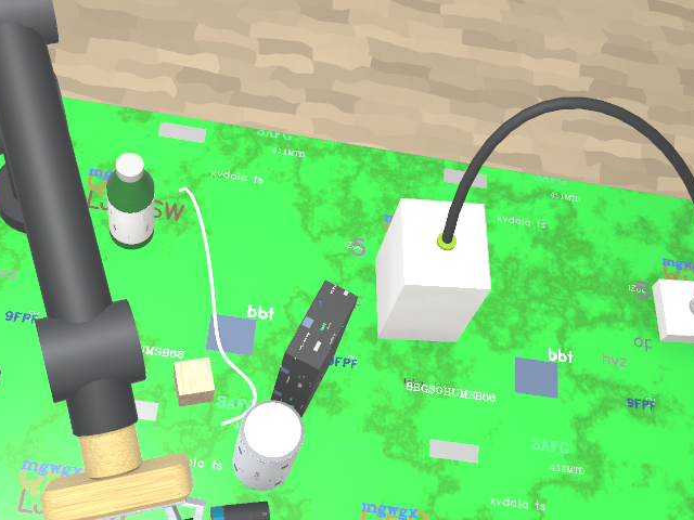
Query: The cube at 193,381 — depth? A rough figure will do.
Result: about 1.2m
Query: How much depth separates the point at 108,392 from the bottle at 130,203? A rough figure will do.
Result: about 0.3m
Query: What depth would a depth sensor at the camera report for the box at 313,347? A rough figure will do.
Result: about 1.1m
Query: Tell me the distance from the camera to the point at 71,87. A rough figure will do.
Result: about 2.1m
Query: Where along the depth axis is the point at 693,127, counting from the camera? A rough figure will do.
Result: about 2.3m
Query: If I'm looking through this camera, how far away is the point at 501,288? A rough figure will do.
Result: about 1.4m
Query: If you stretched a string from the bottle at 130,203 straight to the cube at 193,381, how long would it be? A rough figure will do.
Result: about 0.2m
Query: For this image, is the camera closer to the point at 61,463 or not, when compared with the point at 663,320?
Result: yes
